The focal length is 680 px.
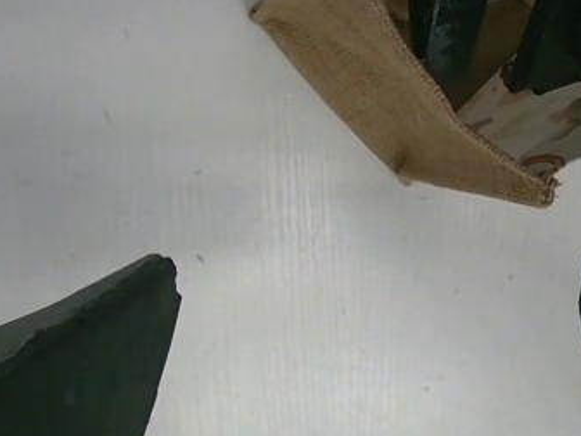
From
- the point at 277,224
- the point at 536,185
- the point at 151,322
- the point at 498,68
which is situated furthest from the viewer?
the point at 277,224

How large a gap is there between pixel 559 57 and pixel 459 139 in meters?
0.06

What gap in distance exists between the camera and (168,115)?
0.37 meters

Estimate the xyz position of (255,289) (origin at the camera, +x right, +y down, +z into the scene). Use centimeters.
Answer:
(-1.9, 4.0, 39.4)

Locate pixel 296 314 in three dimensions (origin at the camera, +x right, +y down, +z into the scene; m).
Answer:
(0.005, 0.055, 0.400)

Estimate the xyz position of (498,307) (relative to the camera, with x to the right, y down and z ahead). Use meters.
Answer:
(0.133, 0.057, 0.423)

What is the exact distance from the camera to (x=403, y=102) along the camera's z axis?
308mm

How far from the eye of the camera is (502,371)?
1.405 ft

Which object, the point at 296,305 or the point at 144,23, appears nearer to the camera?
the point at 144,23

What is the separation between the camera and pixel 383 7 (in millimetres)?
246

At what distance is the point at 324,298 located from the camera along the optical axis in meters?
0.40

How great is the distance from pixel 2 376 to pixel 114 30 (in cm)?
30.6

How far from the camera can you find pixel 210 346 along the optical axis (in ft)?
1.29

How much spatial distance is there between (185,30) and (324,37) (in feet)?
0.28

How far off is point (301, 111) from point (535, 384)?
235 millimetres

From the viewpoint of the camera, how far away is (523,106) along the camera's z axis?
0.28 m

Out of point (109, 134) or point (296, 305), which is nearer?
point (109, 134)

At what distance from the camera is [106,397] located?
0.12 meters

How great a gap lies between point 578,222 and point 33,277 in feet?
1.07

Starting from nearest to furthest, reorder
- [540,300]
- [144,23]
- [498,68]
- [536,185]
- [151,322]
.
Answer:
[151,322] → [536,185] → [498,68] → [144,23] → [540,300]

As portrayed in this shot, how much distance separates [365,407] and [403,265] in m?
0.09

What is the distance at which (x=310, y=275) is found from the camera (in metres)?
0.40

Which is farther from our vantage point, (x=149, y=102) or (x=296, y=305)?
(x=296, y=305)
